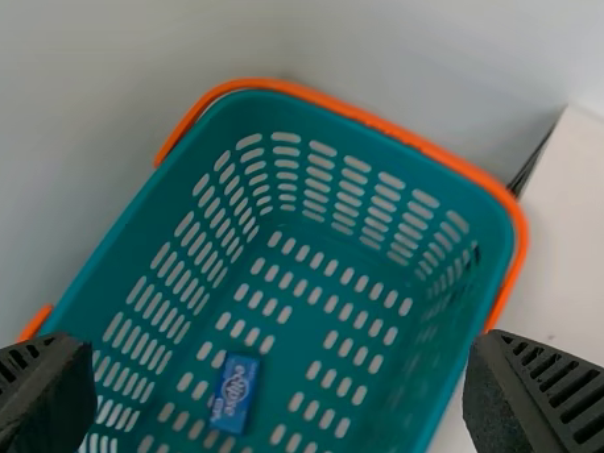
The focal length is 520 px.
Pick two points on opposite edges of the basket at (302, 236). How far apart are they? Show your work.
Real size ~ 25.7 cm
Edges: (75, 280), (424, 452)
Size in pixels = sqrt((424 - 75)**2 + (452 - 280)**2) = 389 px
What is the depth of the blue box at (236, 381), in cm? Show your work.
Real size ~ 7.4 cm
Edges: (224, 429), (244, 355)
Size in pixels = sqrt((244 - 224)**2 + (429 - 355)**2) = 77 px
Distance from the camera = focal length * real size / size in pixels = 520 * 7.4 / 77 = 50.0 cm
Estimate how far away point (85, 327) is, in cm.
37.4
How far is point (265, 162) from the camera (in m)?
0.490
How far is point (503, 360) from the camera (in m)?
0.103
